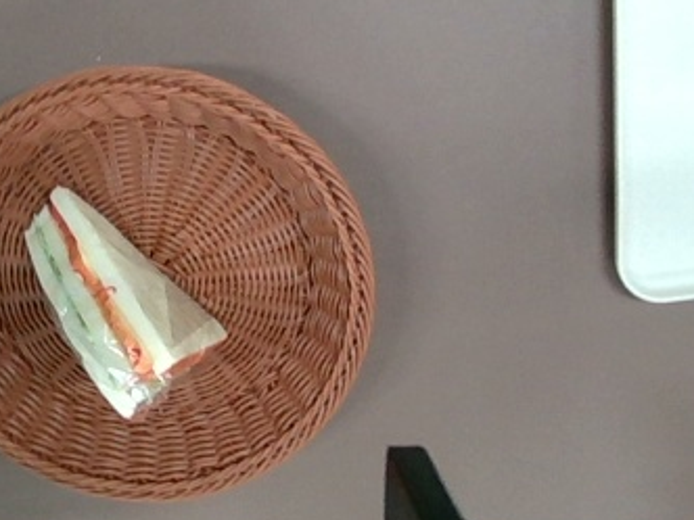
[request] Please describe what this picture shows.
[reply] A wrapped sandwich lies in a round brown woven basket on a grey surface, with part of a white tray-like object at the right and a dark gripper tip at the bottom edge.
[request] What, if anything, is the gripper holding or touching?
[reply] Nothing
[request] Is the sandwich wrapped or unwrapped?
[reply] Wrapped
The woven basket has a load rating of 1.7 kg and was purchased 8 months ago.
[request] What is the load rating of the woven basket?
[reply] The load rating of the woven basket is 1.7 kg.
[request] In the real world, how wide is the sandwich located at 120,301?
[reply] 7.2 centimeters
[request] Which is at a greater distance from the camera, the basket located at 270,368 or the sandwich located at 120,301?
[reply] the basket
